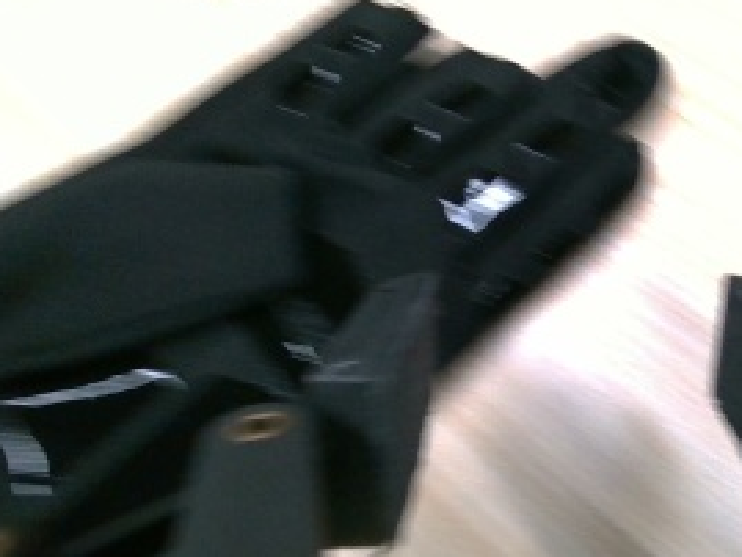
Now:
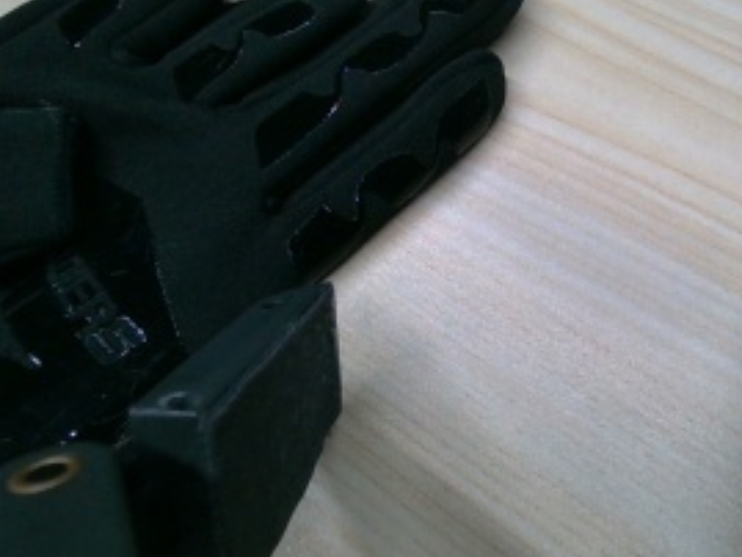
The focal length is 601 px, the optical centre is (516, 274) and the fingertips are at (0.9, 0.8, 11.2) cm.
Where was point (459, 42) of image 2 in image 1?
[610, 129]
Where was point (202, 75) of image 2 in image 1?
[398, 146]
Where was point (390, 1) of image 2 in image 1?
[553, 87]
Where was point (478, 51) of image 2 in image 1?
[624, 136]
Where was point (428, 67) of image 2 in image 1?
[584, 151]
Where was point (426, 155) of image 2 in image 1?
[576, 226]
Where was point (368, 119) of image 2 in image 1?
[534, 196]
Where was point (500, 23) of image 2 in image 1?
[644, 110]
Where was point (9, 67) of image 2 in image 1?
[240, 129]
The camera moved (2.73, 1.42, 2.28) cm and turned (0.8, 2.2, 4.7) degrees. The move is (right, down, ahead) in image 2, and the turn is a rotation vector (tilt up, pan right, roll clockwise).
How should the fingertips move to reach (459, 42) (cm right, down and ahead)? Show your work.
Same point in image 1: (610, 129)
Lens distortion: small
With the camera's turn undone = (610, 129) rotated by (-0.8, -2.2, -4.7) degrees = (575, 132)
Shift in x = 575 - 459 = 116 px
Pixels from centre = 575 - 516 = 59 px
Depth = (focal length * move right - pixels from centre * move ahead) / shift = (601 * 2.73 - 59 * 2.28) / 116 = (1640.73 - 134.52) / 116 = 1506.21 / 116 = 13.0 cm
Right of the camera = (x - centre x) * depth / focal length = (459 - 516) * 13.0 / 601 = -1.2 cm
Down from the camera = (y - centre y) * depth / focal length = (42 - 274) * 13.0 / 601 = -5.0 cm
From the fingertips = (right, down, depth) - fingertips = (-1.2, -5.0, 13.0) - (0.9, 0.8, 11.2) = (-2.1, -5.8, 1.8) cm
Between the fingers? no
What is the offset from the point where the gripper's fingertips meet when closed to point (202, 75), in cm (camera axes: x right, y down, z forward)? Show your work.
Same point in image 1: (398, 146)
Lens distortion: small
With the camera's turn undone = (398, 146) rotated by (-0.8, -2.2, -4.7) degrees = (364, 165)
Shift in x = 364 - 202 = 162 px
Pixels from centre = 364 - 516 = -152 px
Depth = (focal length * move right - pixels from centre * move ahead) / shift = (601 * 2.73 - (-152) * 2.28) / 162 = (1640.73 - (-346.56)) / 162 = 1987.29 / 162 = 12.3 cm
Right of the camera = (x - centre x) * depth / focal length = (202 - 516) * 12.3 / 601 = -6.4 cm
Down from the camera = (y - centre y) * depth / focal length = (75 - 274) * 12.3 / 601 = -4.1 cm
From the fingertips = (right, down, depth) - fingertips = (-6.4, -4.1, 12.3) - (0.9, 0.8, 11.2) = (-7.3, -4.9, 1.1) cm
Between the fingers? no
